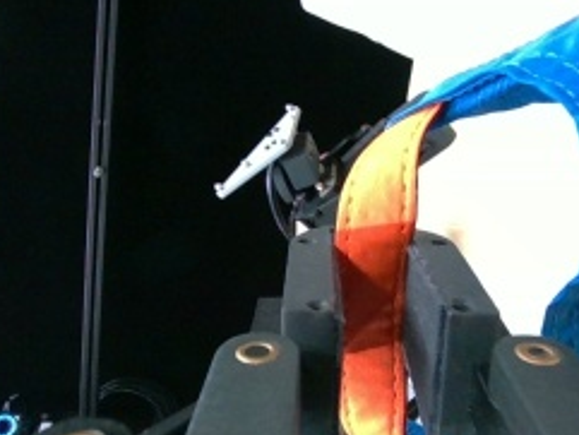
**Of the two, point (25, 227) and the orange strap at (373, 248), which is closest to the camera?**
the orange strap at (373, 248)

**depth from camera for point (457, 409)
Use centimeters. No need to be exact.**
approximately 8 centimeters

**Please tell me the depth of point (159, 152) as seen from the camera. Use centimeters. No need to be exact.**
approximately 119 centimeters

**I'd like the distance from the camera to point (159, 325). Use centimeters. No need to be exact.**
approximately 129 centimeters

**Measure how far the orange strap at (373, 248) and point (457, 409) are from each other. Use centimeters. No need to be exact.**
approximately 4 centimeters

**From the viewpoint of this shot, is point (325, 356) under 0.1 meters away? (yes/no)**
yes

